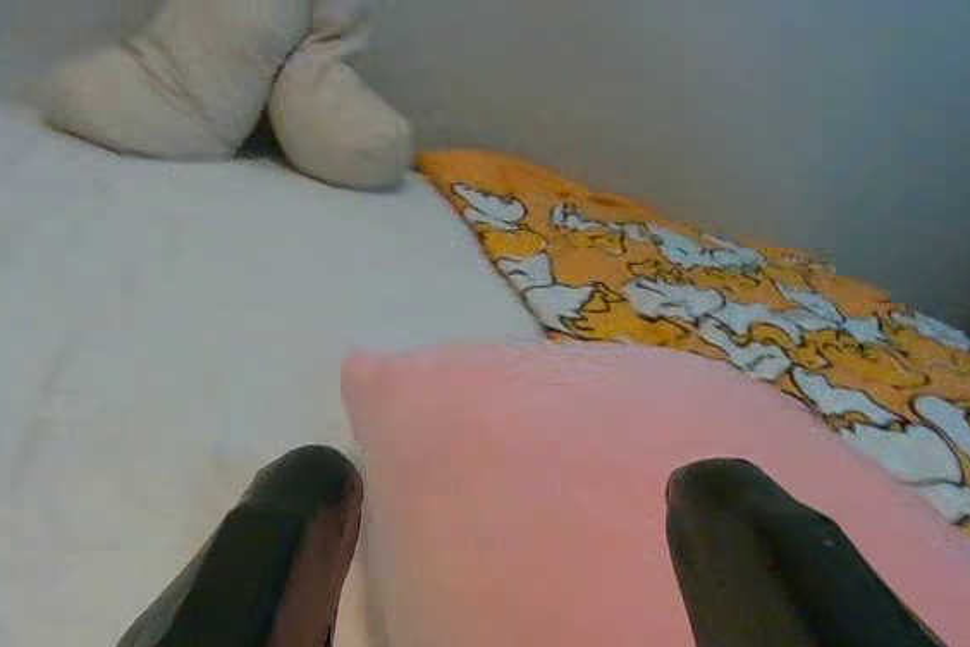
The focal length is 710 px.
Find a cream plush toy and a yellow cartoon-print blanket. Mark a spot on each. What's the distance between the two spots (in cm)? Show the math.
Cream plush toy: at (178, 93), depth ≈ 87.4 cm
Yellow cartoon-print blanket: at (606, 271), depth ≈ 87.7 cm
Gap across the image ≈ 57.8 cm
Depth gap = 87.7 - 87.4 = 0.3 cm
Total distance = sqrt(gap across the image^2 + depth gap^2) = sqrt(57.8^2 + 0.3^2) = 57.8 cm
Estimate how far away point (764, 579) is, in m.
0.076
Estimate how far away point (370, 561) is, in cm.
34.1
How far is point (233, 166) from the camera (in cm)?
91.5
